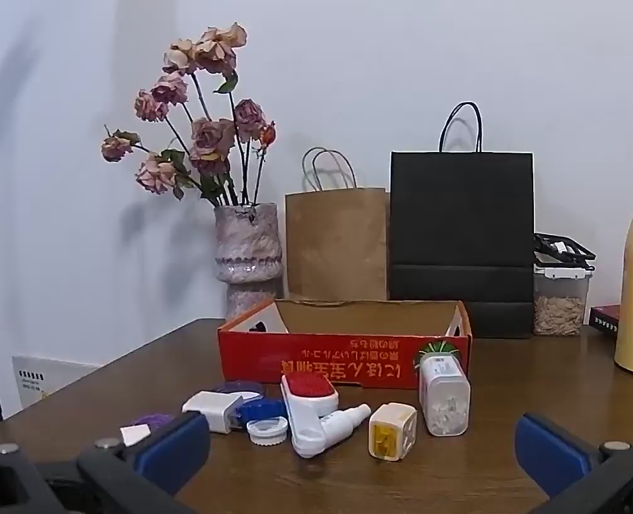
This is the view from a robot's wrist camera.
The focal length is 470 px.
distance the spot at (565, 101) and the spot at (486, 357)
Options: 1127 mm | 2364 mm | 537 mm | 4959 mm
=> 537 mm
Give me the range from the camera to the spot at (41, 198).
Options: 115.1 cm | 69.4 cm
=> 115.1 cm
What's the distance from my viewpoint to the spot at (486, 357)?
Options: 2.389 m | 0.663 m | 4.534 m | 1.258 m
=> 0.663 m
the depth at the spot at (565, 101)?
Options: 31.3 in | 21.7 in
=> 31.3 in
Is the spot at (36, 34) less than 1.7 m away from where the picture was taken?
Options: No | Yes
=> Yes
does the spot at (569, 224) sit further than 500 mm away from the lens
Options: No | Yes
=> Yes
